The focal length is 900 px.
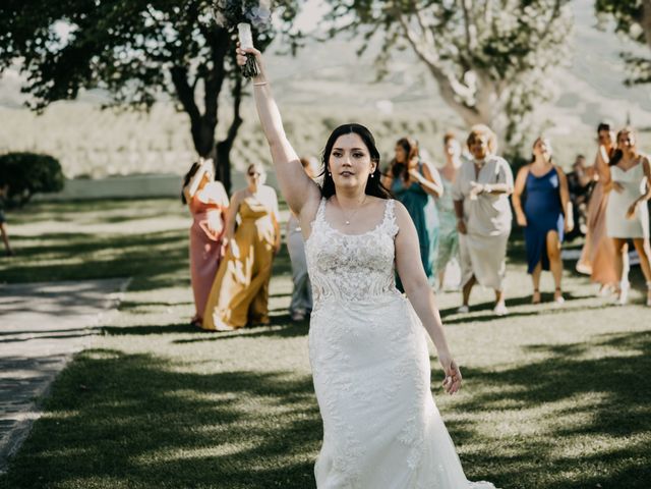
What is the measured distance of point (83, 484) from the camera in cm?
552

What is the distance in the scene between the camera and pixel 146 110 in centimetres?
2050

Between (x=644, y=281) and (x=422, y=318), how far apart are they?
9629 millimetres

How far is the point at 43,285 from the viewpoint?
15.4 metres

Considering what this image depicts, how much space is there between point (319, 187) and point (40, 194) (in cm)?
3599

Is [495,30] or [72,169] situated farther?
[72,169]

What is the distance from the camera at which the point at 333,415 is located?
4.09 m

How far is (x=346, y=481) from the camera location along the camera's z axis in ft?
13.3

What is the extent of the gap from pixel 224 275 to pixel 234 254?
0.93ft

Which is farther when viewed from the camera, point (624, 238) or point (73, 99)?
point (73, 99)

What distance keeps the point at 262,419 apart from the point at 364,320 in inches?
115

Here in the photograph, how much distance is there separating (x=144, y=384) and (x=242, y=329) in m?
2.69

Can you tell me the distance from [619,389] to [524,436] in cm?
150

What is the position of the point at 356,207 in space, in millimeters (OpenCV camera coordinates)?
(148, -177, 4281)

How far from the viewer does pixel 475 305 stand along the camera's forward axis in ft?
38.5

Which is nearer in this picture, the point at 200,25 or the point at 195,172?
the point at 195,172

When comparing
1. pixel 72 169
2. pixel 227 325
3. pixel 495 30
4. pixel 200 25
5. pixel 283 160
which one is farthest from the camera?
pixel 72 169

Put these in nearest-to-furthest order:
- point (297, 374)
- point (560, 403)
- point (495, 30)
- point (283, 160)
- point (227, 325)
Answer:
point (283, 160), point (560, 403), point (297, 374), point (227, 325), point (495, 30)

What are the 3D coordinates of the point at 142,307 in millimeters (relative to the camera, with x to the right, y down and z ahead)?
(-2566, 879, 12641)

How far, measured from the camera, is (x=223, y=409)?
7.19m

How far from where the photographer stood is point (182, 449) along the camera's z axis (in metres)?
6.14

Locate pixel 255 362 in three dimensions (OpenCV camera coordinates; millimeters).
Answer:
(-683, 1151, 8812)

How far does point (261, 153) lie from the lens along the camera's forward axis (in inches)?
1689
